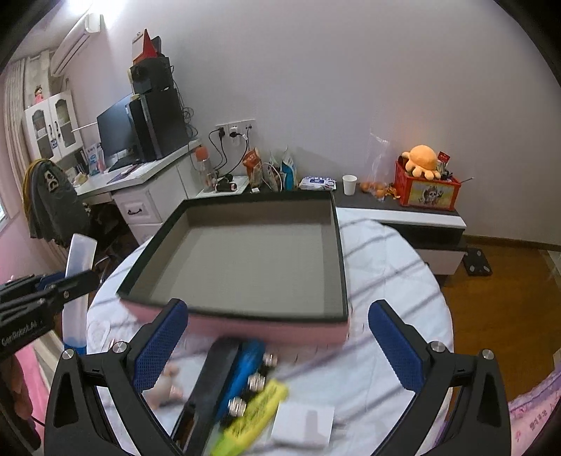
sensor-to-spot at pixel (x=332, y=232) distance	12.5 inches
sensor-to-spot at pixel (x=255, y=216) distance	15.4 inches
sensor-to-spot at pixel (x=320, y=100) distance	35.4 inches
